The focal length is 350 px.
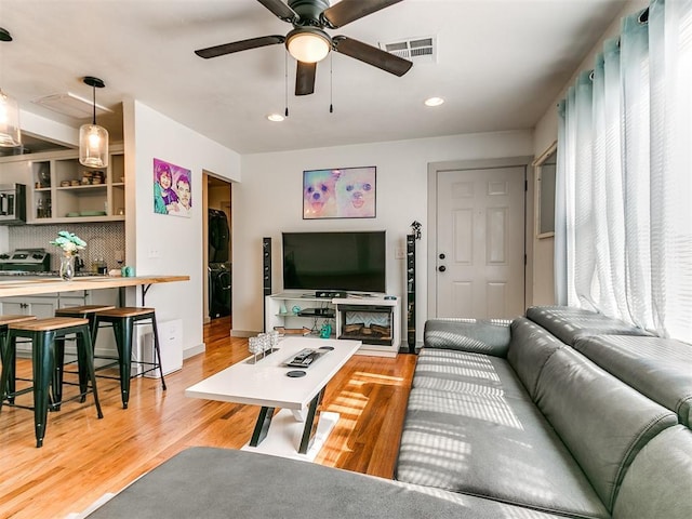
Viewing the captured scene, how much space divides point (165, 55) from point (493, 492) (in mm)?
3072

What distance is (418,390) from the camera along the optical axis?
1.81m

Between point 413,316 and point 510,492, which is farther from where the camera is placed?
point 413,316

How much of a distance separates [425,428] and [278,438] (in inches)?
41.7

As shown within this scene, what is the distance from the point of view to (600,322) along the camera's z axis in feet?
6.19

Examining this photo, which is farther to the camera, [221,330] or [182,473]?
[221,330]

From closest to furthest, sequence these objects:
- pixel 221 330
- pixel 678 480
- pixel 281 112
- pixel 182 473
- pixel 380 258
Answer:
pixel 678 480, pixel 182 473, pixel 281 112, pixel 380 258, pixel 221 330

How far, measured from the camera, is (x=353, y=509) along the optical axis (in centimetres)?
86

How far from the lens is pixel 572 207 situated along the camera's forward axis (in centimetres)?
260

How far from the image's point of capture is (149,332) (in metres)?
3.29

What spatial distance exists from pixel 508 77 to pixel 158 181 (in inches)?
130

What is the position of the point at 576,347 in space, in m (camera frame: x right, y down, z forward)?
(1.10, 0.42, 1.69)

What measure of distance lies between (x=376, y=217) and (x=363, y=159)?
76cm

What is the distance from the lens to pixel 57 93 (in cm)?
305

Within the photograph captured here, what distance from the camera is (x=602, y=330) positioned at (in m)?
1.73

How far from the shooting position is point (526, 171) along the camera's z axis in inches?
158

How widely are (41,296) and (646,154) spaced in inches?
208

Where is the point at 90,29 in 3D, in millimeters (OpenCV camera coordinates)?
(-1589, -1428, 2205)

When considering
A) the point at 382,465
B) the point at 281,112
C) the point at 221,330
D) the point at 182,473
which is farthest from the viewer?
the point at 221,330

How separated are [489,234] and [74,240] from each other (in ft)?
13.1

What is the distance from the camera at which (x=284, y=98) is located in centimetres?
318

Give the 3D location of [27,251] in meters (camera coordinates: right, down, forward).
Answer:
(-3.89, -0.10, 4.33)

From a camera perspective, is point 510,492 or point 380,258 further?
point 380,258
